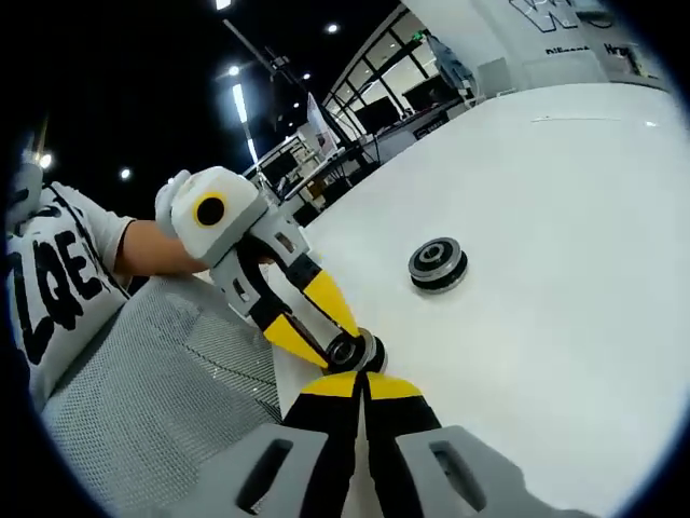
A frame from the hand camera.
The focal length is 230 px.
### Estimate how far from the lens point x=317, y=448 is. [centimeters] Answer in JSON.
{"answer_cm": 4.5}

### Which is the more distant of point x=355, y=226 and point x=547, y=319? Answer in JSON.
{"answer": "point x=355, y=226"}

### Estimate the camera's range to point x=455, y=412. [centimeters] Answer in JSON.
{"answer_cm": 8.3}

